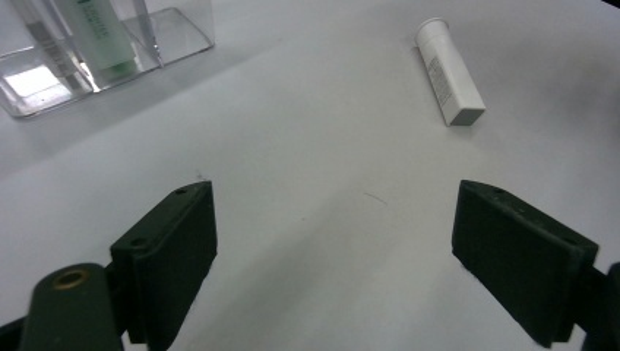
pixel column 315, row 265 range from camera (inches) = 6.1
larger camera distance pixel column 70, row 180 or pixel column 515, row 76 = pixel column 515, row 76
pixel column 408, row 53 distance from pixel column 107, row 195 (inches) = 9.3
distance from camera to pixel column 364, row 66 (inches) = 9.5
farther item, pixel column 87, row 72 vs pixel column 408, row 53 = pixel column 408, row 53
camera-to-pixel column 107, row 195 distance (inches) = 6.2
